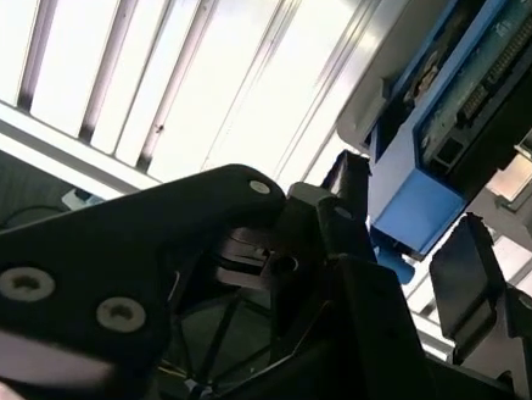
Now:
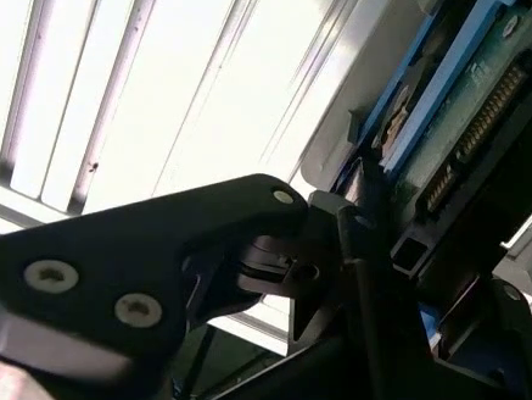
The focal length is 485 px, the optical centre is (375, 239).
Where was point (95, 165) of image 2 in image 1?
[161, 127]
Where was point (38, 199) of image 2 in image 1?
[112, 155]
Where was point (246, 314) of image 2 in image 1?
hidden
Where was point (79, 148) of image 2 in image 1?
[150, 112]
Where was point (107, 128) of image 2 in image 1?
[174, 95]
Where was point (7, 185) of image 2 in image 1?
[88, 143]
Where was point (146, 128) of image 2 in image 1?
[207, 95]
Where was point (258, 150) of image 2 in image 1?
[300, 116]
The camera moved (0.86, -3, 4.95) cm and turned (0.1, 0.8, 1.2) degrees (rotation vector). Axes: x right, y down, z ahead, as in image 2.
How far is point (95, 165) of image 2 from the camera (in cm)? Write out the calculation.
Same point in image 1: (161, 127)
Lens distortion: small
Without the rotation = (161, 127) rotated by (-0.1, -0.8, -1.2) degrees = (151, 132)
Parallax in x = 151 − 95 = 56 px
Pixels from centre = 151 − 375 = -224 px
Depth = (focal length × move right − pixels from centre × move ahead) / parallax = (485 × 0.86 − (-224) × 4.95) / 56 = (417.1 − (-1108.8)) / 56 = 1525.9 / 56 = 27.2 cm
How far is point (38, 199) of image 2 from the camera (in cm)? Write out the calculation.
Same point in image 1: (112, 155)
Lens distortion: small
Without the rotation = (112, 155) rotated by (-0.1, -0.8, -1.2) degrees = (102, 161)
Parallax in x = 102 − 38 = 64 px
Pixels from centre = 102 − 375 = -273 px
Depth = (focal length × move right − pixels from centre × move ahead) / parallax = (485 × 0.86 − (-273) × 4.95) / 64 = (417.1 − (-1351.35)) / 64 = 1768.45 / 64 = 27.6 cm
